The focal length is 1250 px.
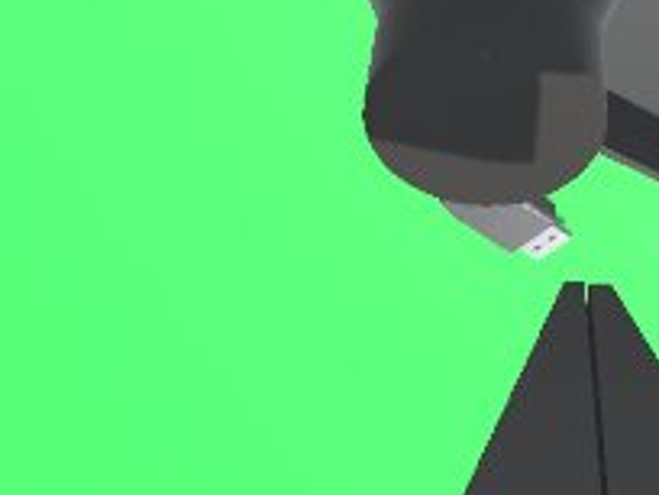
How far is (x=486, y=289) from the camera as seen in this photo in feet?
1.274

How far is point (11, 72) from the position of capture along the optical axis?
344mm

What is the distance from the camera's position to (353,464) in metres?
0.472

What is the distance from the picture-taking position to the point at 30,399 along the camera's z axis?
462 mm
